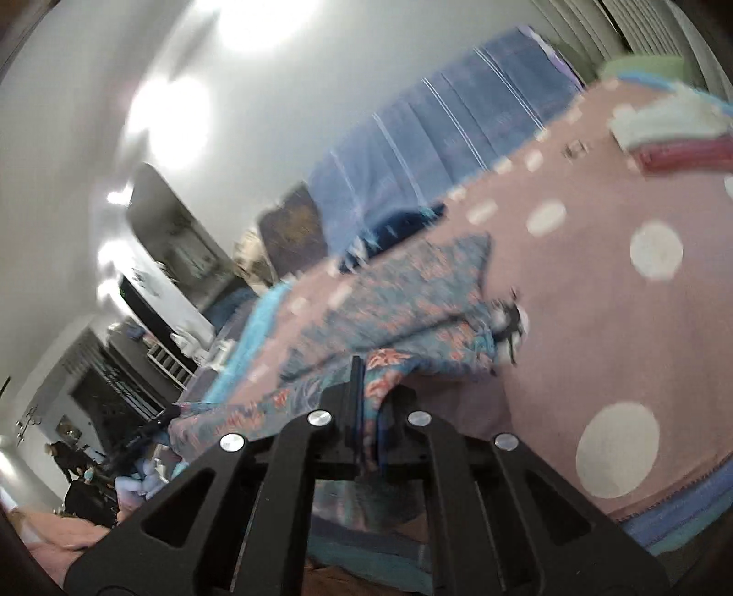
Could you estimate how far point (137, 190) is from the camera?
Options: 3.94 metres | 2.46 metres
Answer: 2.46 metres
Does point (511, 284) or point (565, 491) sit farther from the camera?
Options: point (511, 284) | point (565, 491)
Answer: point (511, 284)
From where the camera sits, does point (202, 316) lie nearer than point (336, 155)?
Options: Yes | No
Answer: No
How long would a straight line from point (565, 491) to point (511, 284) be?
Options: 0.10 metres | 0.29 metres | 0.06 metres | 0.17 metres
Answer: 0.29 metres
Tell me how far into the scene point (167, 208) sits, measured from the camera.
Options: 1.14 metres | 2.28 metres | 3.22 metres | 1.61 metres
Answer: 3.22 metres
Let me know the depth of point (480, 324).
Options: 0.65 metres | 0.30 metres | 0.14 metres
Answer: 0.30 metres
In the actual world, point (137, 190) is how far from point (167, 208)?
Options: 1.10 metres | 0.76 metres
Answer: 0.76 metres
